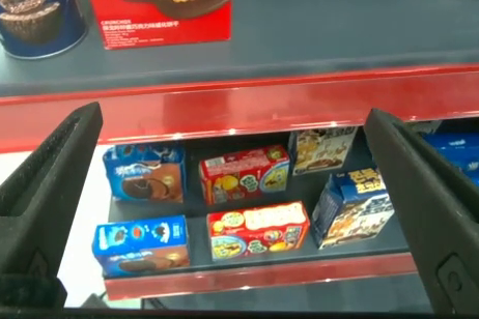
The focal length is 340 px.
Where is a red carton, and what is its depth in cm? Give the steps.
Pixel: (244, 174)
Edge pixels: (201, 182), (289, 166)
Span in the image = √((289 - 201)² + (182 - 166)²) = 89 px
Physical span ≈ 14.2 cm
Distance from the camera = focal length × physical span / span in the image = 340 × 14.2 / 89 = 54.2 cm
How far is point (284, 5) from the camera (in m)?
0.283
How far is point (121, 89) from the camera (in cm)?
22.4
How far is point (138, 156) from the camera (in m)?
0.525
